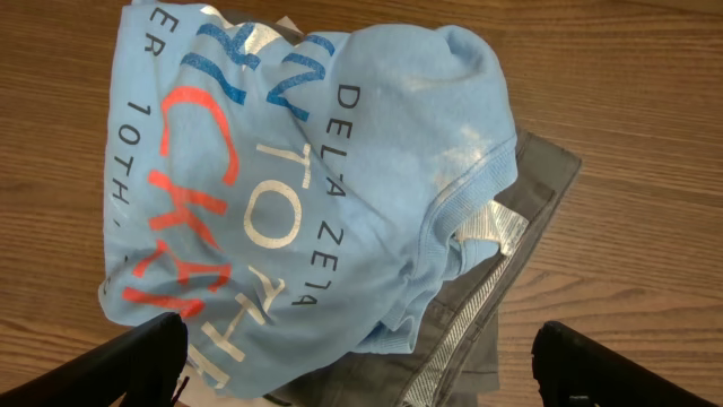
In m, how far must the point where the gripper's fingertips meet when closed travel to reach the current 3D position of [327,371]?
0.15

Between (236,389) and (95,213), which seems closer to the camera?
(236,389)

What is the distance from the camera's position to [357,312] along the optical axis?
21.4 cm

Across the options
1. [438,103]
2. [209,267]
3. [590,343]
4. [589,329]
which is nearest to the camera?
[590,343]

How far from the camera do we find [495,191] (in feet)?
0.64

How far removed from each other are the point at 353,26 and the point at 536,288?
285 mm

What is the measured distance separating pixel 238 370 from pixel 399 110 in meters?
0.17

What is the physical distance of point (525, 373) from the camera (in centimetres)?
31.4

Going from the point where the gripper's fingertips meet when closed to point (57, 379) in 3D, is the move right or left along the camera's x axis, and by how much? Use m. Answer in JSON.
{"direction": "left", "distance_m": 0.050}

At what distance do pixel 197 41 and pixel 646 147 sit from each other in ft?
1.21

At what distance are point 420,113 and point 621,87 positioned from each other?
0.26 meters

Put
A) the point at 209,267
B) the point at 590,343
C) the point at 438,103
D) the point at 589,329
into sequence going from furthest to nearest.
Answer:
the point at 589,329 > the point at 209,267 > the point at 438,103 > the point at 590,343

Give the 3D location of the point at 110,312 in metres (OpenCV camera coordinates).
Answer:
(-0.148, 0.063, 0.213)

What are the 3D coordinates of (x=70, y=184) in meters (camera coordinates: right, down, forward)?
(-0.264, -0.018, 0.328)

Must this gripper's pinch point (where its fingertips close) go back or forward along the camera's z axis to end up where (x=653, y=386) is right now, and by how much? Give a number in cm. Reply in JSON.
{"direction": "back", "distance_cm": 3.4}

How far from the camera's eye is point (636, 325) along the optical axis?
0.32m

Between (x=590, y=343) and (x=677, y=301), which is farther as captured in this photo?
(x=677, y=301)

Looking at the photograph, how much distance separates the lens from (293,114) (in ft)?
0.64

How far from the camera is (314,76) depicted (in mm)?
191

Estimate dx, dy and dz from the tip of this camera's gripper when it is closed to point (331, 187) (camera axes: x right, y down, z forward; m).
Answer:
(-0.016, -0.043, 0.102)

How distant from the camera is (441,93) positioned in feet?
0.59

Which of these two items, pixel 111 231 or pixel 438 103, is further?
pixel 111 231

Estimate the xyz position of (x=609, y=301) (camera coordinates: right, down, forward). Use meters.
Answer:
(0.216, 0.085, 0.317)

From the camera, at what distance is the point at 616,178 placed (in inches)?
12.75

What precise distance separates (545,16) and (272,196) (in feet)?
1.00

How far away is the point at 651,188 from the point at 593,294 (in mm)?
108

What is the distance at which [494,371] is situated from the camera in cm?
25.9
